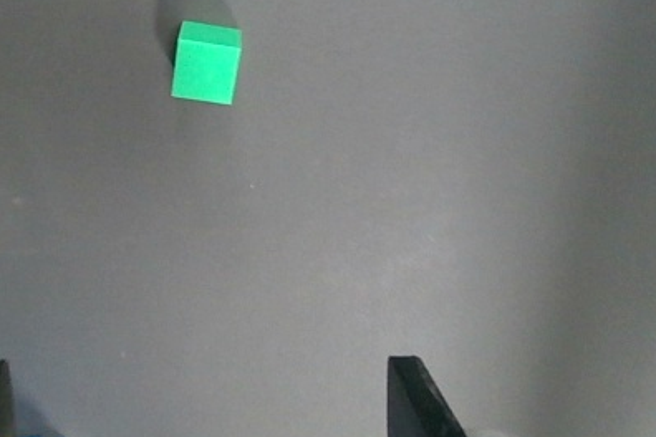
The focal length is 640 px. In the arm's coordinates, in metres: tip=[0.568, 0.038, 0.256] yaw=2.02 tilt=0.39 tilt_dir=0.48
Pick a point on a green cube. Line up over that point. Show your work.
Green cube: at (209, 50)
Spot straight below the gripper: (217, 82)
Offset right in the picture: about -0.004 m
Offset up in the picture: about 0.020 m
Picture right, in the arm's axes = (cos(yaw), sin(yaw)) = (cos(2.02), sin(2.02)) = (-0.434, 0.901)
Picture up, in the arm's axes = (-sin(yaw), cos(yaw)) = (-0.901, -0.434)
Move = offset right * picture right + offset up * picture up = -0.004 * (-0.434, 0.901) + 0.020 * (-0.901, -0.434) = (-0.016, -0.012) m
Goal = tip + move = (0.568, 0.038) + (-0.016, -0.012) = (0.552, 0.026) m
Distance to move = sqrt((-0.016)^2 + (-0.012)^2) = 0.02000 m
Lined up before moving (within 0.02 m)? 0.02000 >= 0.02, so no
